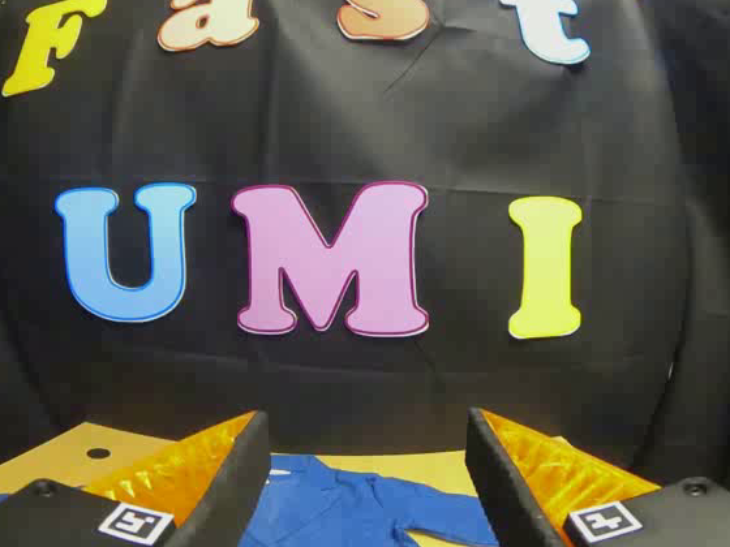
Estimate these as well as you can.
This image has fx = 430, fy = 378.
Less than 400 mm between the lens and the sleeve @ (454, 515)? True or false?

false

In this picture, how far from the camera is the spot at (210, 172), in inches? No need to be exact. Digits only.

29

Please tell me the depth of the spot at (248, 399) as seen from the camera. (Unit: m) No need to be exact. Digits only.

0.77

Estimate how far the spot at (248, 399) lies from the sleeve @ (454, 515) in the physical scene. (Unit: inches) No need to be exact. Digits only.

18

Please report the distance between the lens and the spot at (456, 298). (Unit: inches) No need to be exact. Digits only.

30

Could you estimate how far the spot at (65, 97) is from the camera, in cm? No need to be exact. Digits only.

66

